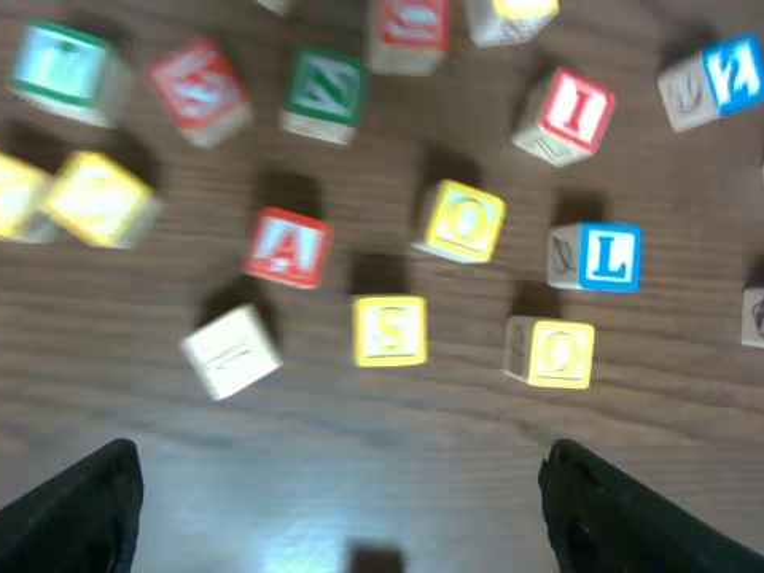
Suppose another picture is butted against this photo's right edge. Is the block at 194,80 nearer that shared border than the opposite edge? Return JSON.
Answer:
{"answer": "no"}
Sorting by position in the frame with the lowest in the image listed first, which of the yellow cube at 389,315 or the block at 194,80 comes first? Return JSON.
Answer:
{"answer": "the yellow cube"}
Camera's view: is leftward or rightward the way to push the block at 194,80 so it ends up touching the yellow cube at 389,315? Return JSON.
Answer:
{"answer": "rightward"}
